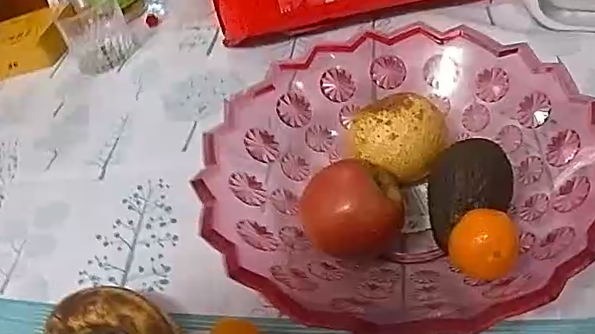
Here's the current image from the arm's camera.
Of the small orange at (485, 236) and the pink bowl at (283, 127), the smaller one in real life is the small orange.
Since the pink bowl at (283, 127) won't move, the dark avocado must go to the left in the image to meet it.
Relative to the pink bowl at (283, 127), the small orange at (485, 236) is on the right in the image.
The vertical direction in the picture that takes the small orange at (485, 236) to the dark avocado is up.
